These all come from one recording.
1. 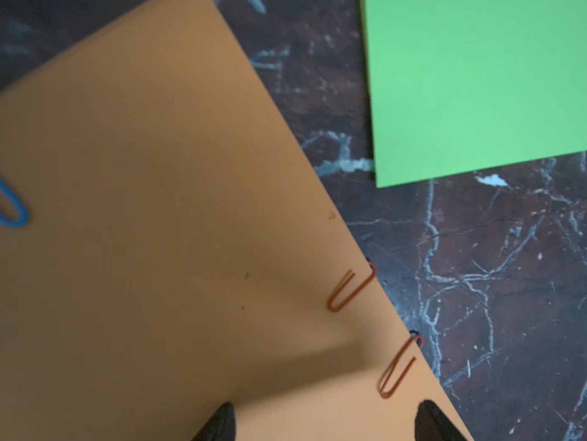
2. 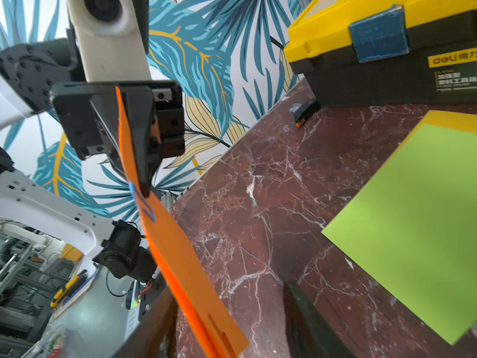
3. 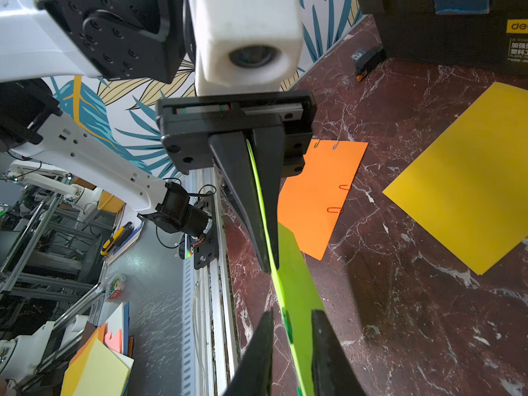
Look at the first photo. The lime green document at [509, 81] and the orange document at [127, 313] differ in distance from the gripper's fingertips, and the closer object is the orange document.
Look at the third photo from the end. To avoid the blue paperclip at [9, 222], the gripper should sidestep right.
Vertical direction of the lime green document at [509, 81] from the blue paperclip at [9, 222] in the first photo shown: up
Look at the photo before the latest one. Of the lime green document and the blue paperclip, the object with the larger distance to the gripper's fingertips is the lime green document.
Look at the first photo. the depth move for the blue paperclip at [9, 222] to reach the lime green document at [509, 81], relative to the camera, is farther
